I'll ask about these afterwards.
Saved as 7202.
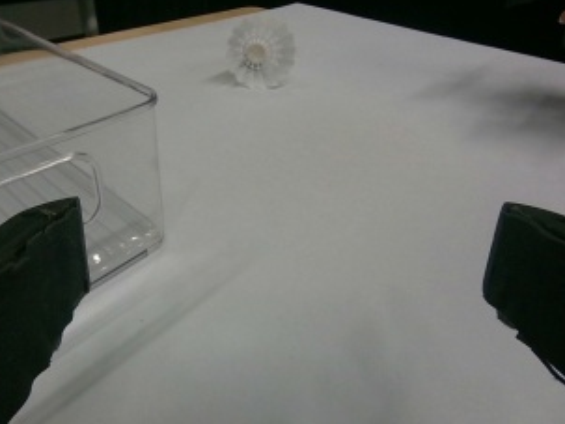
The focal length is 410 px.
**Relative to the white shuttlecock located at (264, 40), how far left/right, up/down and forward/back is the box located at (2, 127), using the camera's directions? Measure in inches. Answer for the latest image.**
left by 7.5; down by 3.8; back by 3.4

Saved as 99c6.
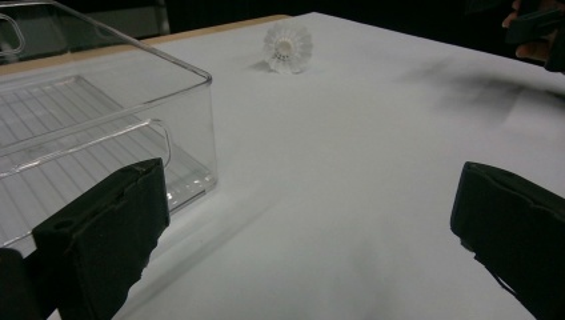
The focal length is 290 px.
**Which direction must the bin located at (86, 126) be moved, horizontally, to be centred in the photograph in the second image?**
right

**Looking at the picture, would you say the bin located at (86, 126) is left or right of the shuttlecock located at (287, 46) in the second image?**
left

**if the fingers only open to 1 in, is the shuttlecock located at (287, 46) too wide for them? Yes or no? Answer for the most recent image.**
yes

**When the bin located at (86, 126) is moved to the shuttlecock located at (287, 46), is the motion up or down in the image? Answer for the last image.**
up

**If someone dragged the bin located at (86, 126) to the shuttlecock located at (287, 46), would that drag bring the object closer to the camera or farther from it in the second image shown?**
farther

